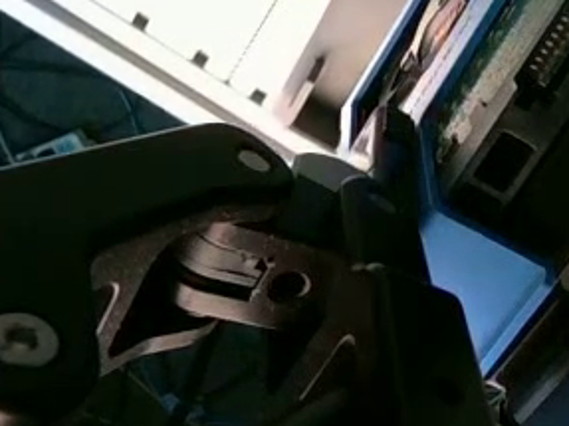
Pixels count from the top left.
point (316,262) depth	113 mm.
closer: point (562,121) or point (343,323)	Point (343,323).
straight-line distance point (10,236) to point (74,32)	419 mm.
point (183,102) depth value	488 mm.
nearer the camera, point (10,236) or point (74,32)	Point (10,236).
